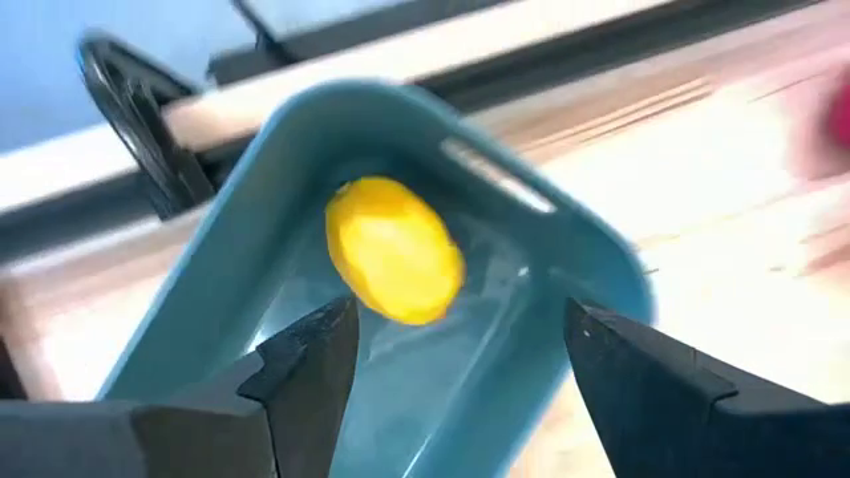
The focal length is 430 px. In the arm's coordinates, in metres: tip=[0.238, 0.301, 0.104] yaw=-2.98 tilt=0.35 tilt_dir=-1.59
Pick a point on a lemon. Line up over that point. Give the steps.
Lemon: pixel (396, 259)
Where the gripper would land: (443, 290)
Gap right in the image ≈ -0.018 m
Gap up in the image ≈ 0.013 m
Image right, in the arm's axes = (cos(yaw), sin(yaw)) = (cos(-2.98), sin(-2.98)) = (-0.987, -0.161)
Image up, in the arm's axes = (-sin(yaw), cos(yaw)) = (0.161, -0.987)
Move = gap right * image right + gap up * image up = -0.018 * (-0.987, -0.161) + 0.013 * (0.161, -0.987) = (0.020, -0.010) m
New position = tip + move = (0.238, 0.301) + (0.020, -0.010) = (0.258, 0.291) m
Distance to move = sqrt(0.020^2 + (-0.010)^2) = 0.022 m
Already lined up (within 0.02 m)? 0.022 >= 0.02, so no
